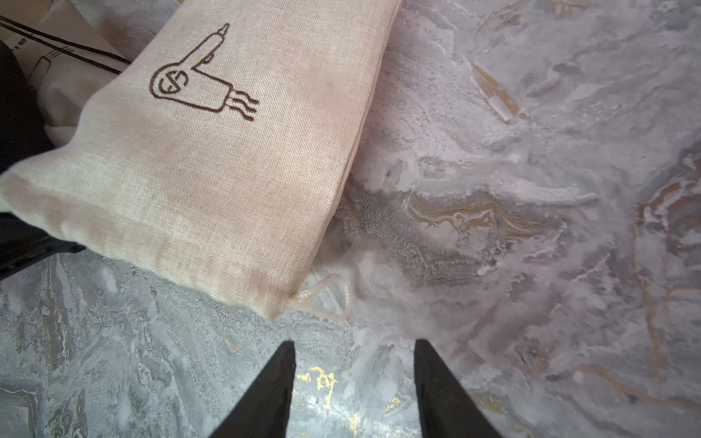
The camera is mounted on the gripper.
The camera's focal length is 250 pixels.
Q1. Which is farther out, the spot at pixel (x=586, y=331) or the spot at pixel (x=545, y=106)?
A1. The spot at pixel (x=545, y=106).

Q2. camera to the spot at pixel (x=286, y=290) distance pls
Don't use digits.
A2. Five inches.

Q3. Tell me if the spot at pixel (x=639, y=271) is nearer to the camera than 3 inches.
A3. Nope.

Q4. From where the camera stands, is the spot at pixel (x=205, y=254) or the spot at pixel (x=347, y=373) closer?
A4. The spot at pixel (x=205, y=254).

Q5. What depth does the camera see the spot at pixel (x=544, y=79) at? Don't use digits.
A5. Six inches.

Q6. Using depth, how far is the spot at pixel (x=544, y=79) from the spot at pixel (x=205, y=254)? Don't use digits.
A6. Nine inches.

